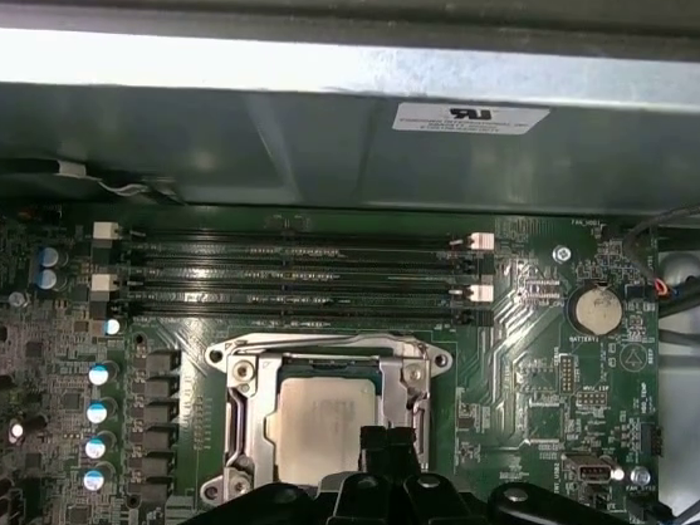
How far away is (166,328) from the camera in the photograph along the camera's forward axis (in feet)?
0.681

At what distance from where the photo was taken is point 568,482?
0.211m

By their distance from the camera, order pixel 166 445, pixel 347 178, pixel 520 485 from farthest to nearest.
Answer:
pixel 166 445 > pixel 347 178 > pixel 520 485

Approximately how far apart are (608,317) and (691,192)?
0.203 feet

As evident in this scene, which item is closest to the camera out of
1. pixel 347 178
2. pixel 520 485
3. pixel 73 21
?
pixel 73 21

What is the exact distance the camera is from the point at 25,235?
207 millimetres

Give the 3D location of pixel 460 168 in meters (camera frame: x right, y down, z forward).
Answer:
(0.033, -0.028, 0.147)

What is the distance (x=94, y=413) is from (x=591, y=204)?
210 mm

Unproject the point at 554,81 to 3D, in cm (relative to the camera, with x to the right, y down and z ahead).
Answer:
(2.7, -2.4, 6.5)

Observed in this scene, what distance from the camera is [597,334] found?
20.8cm

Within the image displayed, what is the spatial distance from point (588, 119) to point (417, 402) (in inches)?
5.36

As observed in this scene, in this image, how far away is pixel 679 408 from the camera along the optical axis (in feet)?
0.746

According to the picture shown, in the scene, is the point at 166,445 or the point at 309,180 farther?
the point at 166,445

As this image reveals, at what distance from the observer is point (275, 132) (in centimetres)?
11.8

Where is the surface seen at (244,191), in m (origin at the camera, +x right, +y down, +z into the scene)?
(-0.041, -0.028, 0.196)

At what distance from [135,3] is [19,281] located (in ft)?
0.611

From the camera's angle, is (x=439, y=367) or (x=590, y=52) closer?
(x=590, y=52)

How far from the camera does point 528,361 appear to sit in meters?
0.212

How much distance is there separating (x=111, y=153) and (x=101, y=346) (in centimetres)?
9.1

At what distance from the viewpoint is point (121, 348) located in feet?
0.678

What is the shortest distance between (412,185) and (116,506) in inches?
6.90

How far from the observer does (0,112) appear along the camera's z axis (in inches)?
4.65

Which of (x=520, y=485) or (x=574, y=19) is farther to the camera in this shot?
(x=520, y=485)
